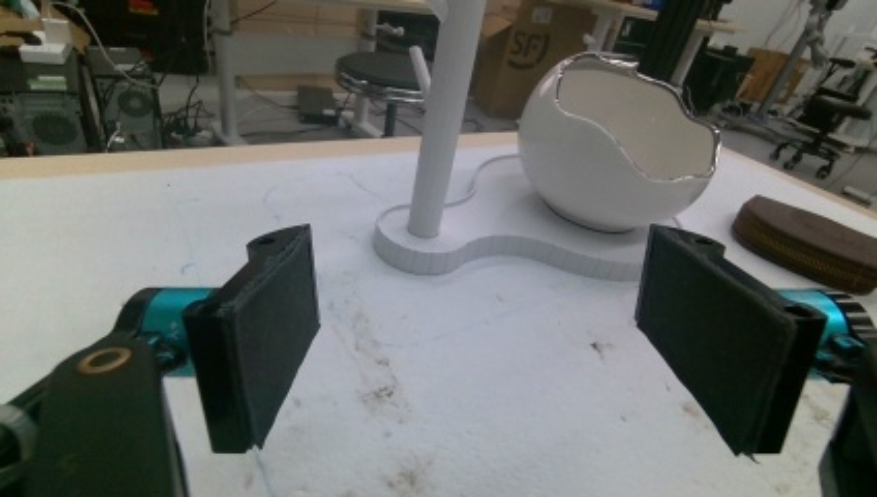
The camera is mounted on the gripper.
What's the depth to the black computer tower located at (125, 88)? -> Around 1.307 m
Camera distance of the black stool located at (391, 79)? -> Around 1.077 m
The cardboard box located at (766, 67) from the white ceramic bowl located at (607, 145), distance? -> Around 4.457 m
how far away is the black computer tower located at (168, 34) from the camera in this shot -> Around 2.153 m
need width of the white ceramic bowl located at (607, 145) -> Around 0.122 m
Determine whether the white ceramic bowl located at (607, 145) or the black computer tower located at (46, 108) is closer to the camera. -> The white ceramic bowl
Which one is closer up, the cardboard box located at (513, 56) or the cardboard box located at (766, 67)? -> The cardboard box located at (513, 56)
